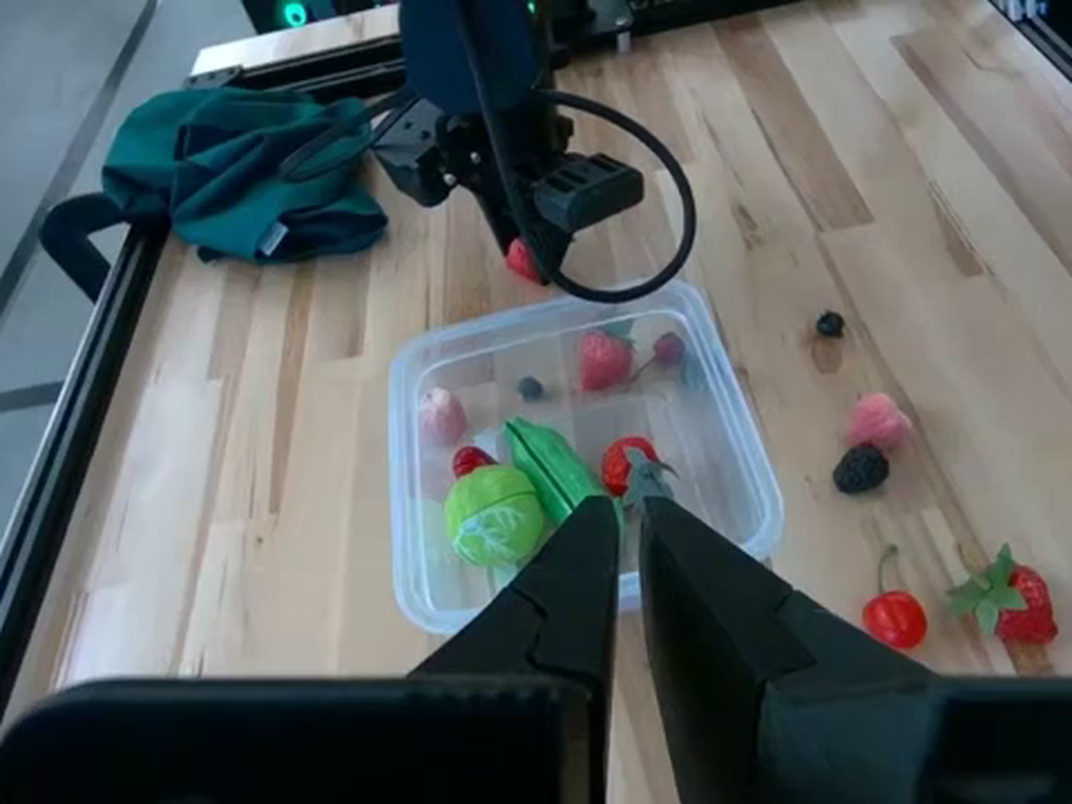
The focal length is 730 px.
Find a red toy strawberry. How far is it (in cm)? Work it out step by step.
Location: (1001, 595)
Edges: (985, 631), (1039, 577)
Size in pixels = √((1039 − 985)² + (631 − 577)²) = 76 px
Physical size ≈ 3.4 cm
Depth = focal length × physical size ÷ size in pixels = 730 × 3.4 ÷ 76 = 32.7 cm
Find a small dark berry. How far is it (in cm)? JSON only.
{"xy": [863, 470], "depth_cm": 36.7}
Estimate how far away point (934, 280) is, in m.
0.456
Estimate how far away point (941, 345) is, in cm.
42.6
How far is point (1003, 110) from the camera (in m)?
0.545
